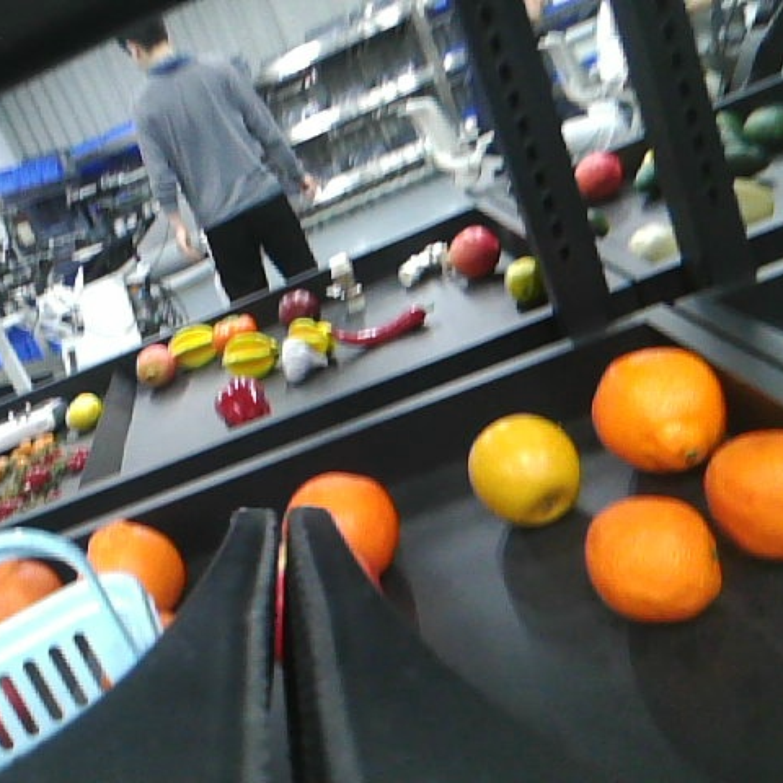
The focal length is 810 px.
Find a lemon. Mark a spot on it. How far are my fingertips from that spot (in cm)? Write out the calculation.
Where the fingertips would meet: at (277, 574), depth ≈ 12.0 cm
Lemon: at (522, 467), depth ≈ 60.8 cm
Ahead = object depth - fingertip depth = 60.8 - 12.0 = 48.8 cm
Right of the fingertips ≈ 18.3 cm
Down from the fingertips ≈ 4.1 cm
Distance = √(ahead² + right² + down²) = √(48.8² + 18.3² + 4.1²) = 52.3 cm
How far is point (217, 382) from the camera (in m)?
1.402
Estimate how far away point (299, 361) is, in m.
1.204
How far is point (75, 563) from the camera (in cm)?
38.9
